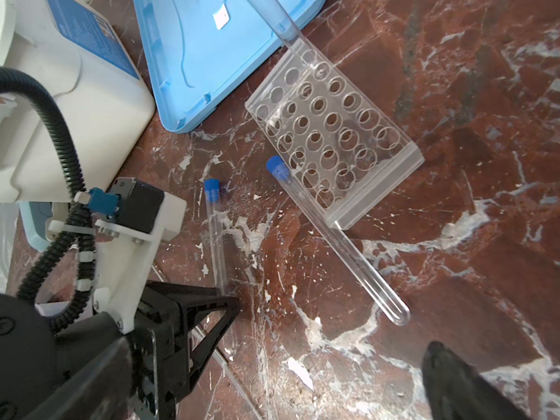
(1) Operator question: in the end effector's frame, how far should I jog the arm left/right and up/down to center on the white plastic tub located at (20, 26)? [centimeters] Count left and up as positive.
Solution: [22.7, 9.1]
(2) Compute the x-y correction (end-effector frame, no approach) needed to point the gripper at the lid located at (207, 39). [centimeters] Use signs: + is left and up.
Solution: [7.5, 7.9]
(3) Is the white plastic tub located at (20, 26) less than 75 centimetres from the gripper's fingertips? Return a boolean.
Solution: True
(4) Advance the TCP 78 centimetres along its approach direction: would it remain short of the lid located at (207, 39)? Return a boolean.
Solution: False
